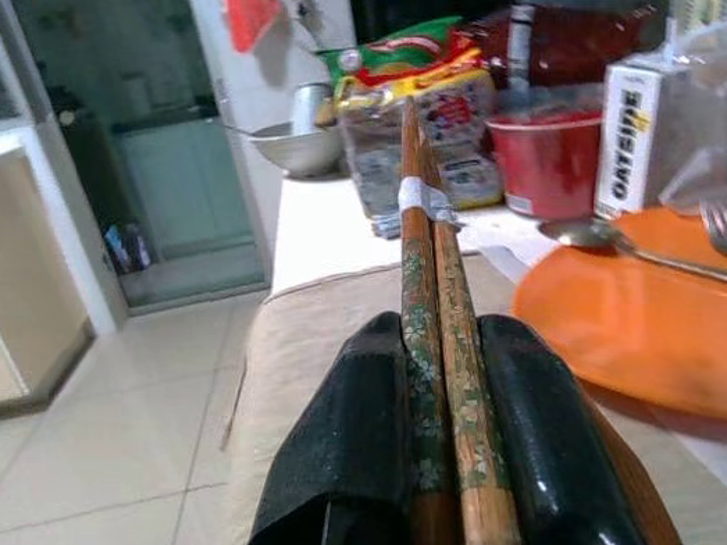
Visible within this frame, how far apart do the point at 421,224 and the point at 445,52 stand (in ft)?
1.55

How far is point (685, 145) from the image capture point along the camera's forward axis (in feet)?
1.29

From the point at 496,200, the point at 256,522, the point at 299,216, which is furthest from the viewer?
the point at 299,216

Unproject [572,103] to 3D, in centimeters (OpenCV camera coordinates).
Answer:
(19.8, -16.0, 52.3)

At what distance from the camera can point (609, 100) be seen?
418mm

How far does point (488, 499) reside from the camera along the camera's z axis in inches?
2.35

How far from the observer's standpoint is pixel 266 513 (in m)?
0.06

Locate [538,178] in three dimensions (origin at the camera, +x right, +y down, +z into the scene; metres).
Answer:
(0.149, -0.080, 0.471)

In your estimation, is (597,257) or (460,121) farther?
(460,121)

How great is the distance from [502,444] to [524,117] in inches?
18.31

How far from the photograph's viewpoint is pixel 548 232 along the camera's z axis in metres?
0.41

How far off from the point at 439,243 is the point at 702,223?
13.58 inches

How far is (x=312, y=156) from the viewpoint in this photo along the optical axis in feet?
2.46

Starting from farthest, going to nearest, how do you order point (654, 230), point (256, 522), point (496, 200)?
point (496, 200) > point (654, 230) > point (256, 522)

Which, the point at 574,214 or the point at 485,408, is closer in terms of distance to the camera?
the point at 485,408

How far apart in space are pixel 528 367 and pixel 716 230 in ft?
1.22

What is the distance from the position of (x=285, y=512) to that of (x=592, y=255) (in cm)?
36.3

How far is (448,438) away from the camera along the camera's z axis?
0.07 m

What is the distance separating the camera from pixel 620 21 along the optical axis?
52.9 centimetres

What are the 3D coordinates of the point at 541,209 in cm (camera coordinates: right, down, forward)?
(15.5, -5.5, 48.1)

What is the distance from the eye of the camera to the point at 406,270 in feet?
0.38

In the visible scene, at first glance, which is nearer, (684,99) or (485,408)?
(485,408)

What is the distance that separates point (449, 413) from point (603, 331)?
24.9cm
